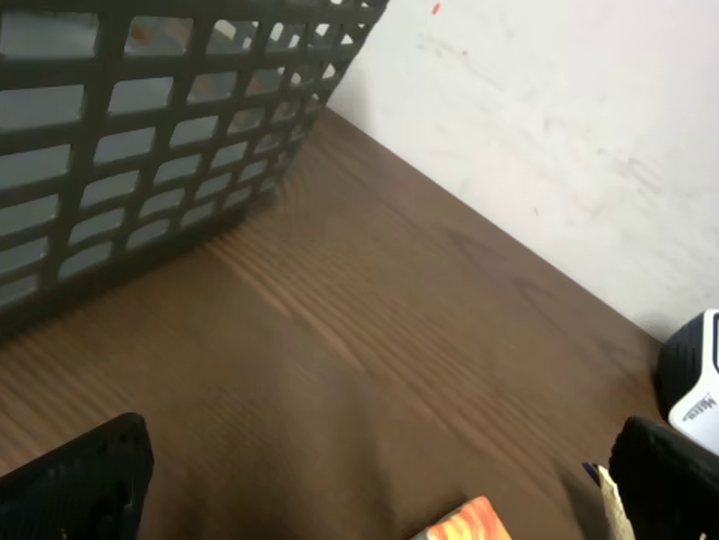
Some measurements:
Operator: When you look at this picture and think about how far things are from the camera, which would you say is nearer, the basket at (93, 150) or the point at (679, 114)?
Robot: The basket at (93, 150)
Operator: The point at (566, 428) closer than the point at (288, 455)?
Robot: No
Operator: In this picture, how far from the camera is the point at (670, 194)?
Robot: Roughly 51.6 centimeters
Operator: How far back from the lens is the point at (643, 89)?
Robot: Roughly 48.7 centimeters
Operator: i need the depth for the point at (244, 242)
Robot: Roughly 36.6 centimeters
